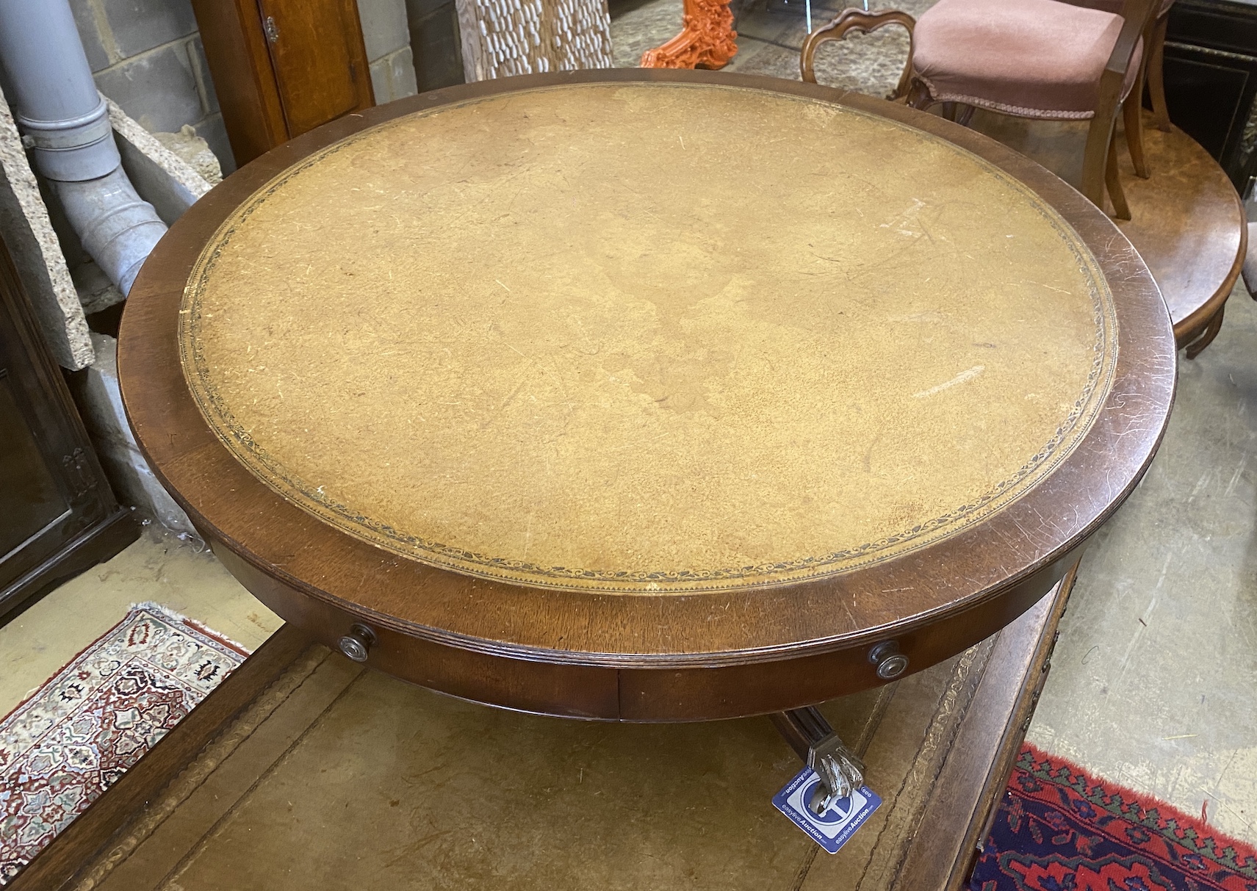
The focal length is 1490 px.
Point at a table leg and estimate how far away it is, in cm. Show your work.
Pixel: (820, 754)
Edges: (791, 709), (846, 795)
Size in the image = √((846 − 791)² + (795 − 709)²) = 102 px
Physical size ≈ 11.3 cm
Distance from the camera = focal length × physical size ÷ size in the image = 1490 × 11.3 ÷ 102 = 165.1 cm
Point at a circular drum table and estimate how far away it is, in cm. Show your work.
Pixel: (648, 386)
Edges: (127, 386), (1168, 394)
Size in the image = √((1168 − 127)² + (394 − 386)²) = 1041 px
Physical size ≈ 101.3 cm
Distance from the camera = focal length × physical size ÷ size in the image = 1490 × 101.3 ÷ 1041 = 145.0 cm
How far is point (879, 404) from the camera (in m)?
1.421
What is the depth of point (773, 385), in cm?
144.7
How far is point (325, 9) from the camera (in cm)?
232.7
